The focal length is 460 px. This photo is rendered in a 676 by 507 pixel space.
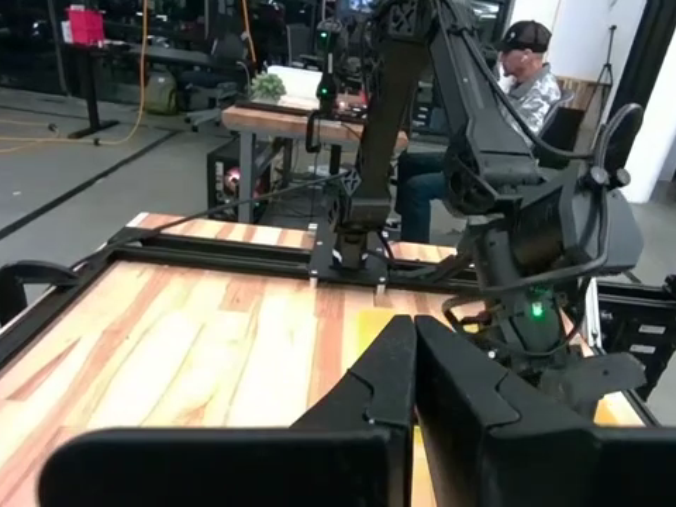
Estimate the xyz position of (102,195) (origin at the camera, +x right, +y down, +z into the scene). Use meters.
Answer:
(-1.573, -0.391, 3.188)

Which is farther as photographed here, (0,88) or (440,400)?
(0,88)

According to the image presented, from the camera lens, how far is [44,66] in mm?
5085

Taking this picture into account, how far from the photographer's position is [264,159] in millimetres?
2357

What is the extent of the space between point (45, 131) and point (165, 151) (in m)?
1.102

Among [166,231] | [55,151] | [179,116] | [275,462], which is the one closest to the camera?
[275,462]

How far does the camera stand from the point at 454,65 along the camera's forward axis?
1.358 ft

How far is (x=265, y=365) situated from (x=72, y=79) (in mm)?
5709

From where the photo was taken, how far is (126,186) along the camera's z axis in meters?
3.364

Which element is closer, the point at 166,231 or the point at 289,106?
the point at 166,231

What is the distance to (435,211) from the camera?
8.199 ft

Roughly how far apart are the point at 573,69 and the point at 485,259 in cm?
529.5

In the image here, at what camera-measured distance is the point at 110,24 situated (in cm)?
437.2

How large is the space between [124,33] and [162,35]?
0.344 m

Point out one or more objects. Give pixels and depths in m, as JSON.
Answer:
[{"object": "table", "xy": [204, 324], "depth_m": 0.614}]

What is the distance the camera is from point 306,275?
74.1 centimetres

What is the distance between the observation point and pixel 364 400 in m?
0.064

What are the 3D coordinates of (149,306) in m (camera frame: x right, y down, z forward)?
(-0.253, 0.072, 0.639)
